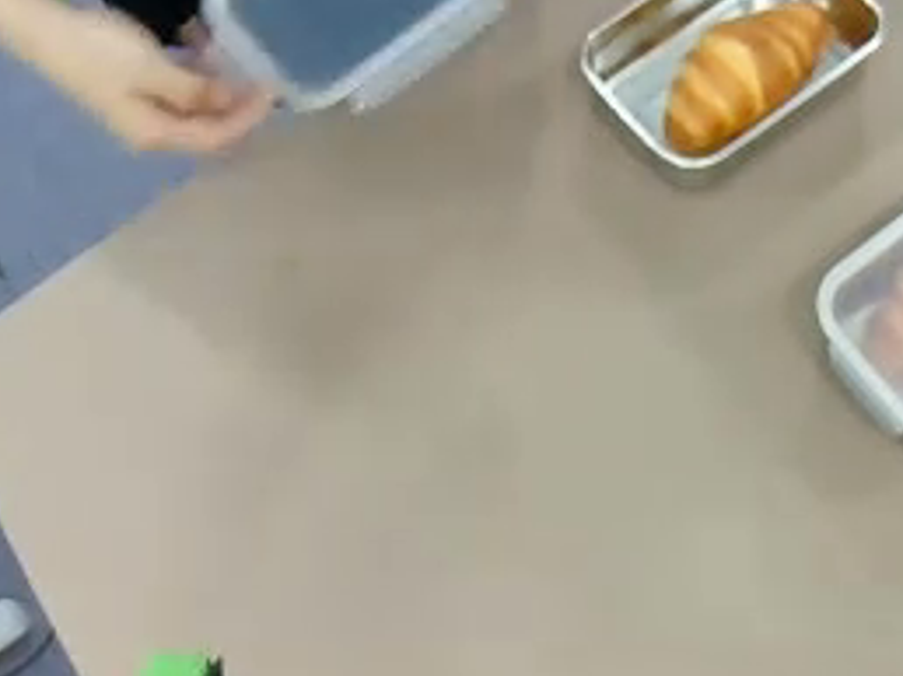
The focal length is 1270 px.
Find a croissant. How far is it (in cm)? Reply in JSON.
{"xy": [754, 61], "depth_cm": 80.6}
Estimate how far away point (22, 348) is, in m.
0.818
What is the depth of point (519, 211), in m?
0.831
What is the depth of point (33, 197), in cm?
189.3
